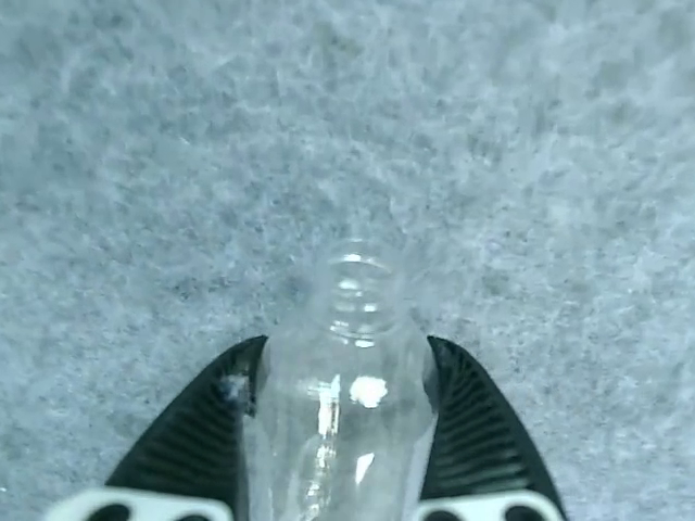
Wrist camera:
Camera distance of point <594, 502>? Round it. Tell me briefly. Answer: That's 16 cm.
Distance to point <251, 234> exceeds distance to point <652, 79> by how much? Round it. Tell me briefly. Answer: 2 cm behind.
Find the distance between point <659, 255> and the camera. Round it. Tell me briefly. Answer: Looks like 12 cm.
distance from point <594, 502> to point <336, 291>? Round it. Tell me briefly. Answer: They're about 11 cm apart.
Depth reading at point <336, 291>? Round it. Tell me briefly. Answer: It's about 12 cm away.
